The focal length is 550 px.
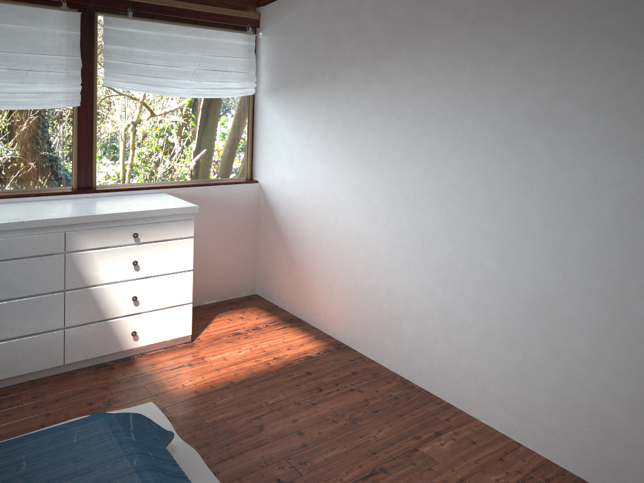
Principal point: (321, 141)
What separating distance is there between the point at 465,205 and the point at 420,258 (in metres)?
0.44

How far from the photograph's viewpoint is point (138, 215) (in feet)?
10.6

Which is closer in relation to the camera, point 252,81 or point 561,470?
point 561,470

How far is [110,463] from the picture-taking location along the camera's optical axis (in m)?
1.84

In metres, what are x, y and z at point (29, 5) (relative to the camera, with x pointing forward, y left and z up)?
(3.36, 1.79, 0.83)

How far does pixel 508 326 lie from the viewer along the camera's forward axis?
259 centimetres

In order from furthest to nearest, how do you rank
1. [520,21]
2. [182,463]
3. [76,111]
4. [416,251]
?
[76,111]
[416,251]
[520,21]
[182,463]

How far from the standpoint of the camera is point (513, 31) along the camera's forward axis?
101 inches

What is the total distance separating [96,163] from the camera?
3.73 metres

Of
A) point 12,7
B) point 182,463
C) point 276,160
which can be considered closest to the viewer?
point 182,463

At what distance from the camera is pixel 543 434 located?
96.5 inches

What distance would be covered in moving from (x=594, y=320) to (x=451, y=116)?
114 centimetres

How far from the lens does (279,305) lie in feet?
13.7

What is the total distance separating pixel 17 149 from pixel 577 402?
337cm

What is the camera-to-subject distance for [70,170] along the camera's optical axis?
144 inches

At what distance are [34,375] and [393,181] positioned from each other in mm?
2234

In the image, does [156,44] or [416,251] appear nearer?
[416,251]

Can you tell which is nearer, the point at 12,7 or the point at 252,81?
the point at 12,7

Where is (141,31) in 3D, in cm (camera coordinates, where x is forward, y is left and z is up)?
(378, 124, 76)

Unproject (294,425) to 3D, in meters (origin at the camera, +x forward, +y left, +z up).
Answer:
(2.63, 0.13, -1.36)

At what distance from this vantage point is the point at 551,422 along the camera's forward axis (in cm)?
242

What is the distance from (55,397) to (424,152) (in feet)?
7.53

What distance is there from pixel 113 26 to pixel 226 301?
219 cm
